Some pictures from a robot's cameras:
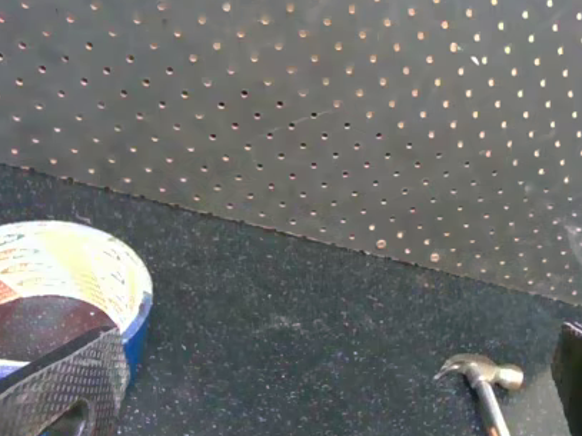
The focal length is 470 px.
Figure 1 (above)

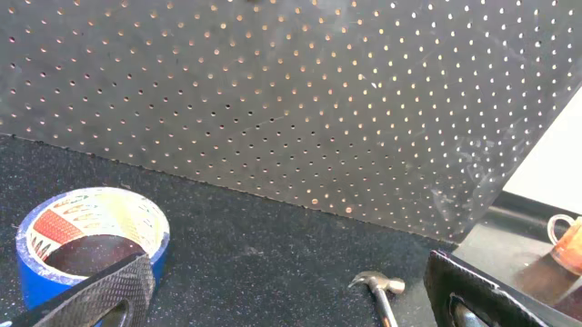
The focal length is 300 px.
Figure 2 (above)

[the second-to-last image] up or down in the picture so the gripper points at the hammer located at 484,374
down

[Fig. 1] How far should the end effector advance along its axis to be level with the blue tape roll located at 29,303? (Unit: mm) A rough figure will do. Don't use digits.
one hundred fourteen millimetres

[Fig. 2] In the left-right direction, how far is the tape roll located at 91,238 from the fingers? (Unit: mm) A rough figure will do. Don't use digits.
left one hundred sixty-nine millimetres

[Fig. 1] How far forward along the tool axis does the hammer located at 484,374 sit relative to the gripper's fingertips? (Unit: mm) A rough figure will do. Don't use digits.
one hundred forty-two millimetres

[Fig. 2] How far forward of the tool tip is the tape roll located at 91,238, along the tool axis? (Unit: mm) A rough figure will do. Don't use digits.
one hundred fourteen millimetres

